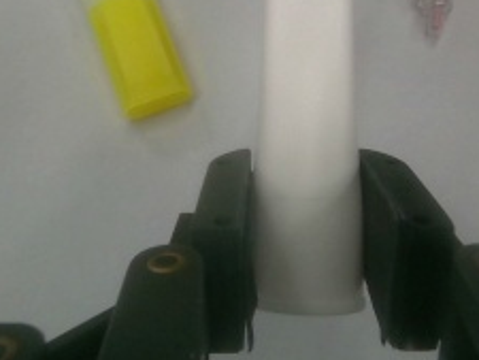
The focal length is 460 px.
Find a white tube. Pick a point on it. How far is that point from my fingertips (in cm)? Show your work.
Where the fingertips would meet: pixel (299, 190), depth ≈ 11.4 cm
White tube: pixel (307, 182), depth ≈ 8.3 cm
Forward = object depth - fingertip depth = 8.3 - 11.4 = -3.1 cm
Right of the fingertips ≈ -0.1 cm
Down from the fingertips ≈ -0.4 cm
Distance = √(forward² + right² + down²) = √((-3.1)² + (-0.1)² + (-0.4)²) = 3.1 cm
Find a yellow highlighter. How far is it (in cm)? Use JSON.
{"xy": [147, 77], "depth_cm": 15.1}
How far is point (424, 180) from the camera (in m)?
0.168
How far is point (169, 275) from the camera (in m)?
0.067
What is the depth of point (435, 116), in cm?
17.6
